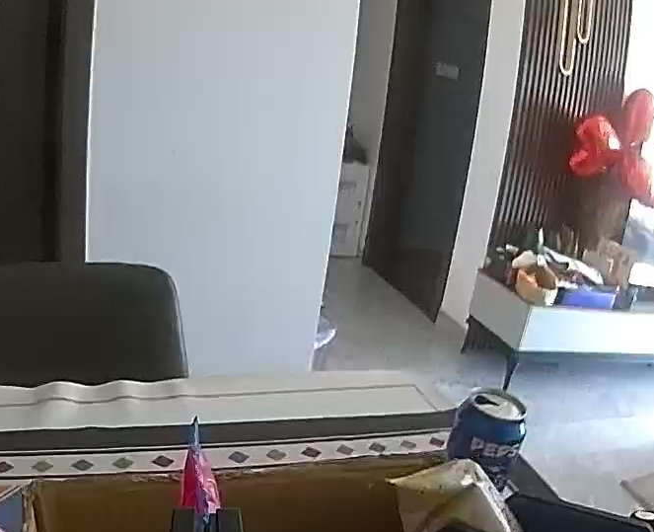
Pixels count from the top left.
the depth at the spot at (261, 60) (meters)? Leave out the unit.
1.31
Looking at this photo, would you say the spot at (472, 39) is nearer to the camera than the spot at (279, 332)?
No
Looking at this photo, what's the depth of the spot at (320, 79) (meters)? Leave out the unit.
1.38
I'd like to know the distance between the spot at (363, 294) and the spot at (320, 79). Use meters. Leave out the unit.
1.97
what is distance of the spot at (492, 520) to the camera
Use meters. Leave out the unit.
0.15
Of the spot at (363, 294) and the spot at (315, 210), which is a longer way from the camera?
spot at (363, 294)
Length of the straight line joining the spot at (472, 39) and the spot at (315, 210) (meters)? Leave out the unit.
1.87
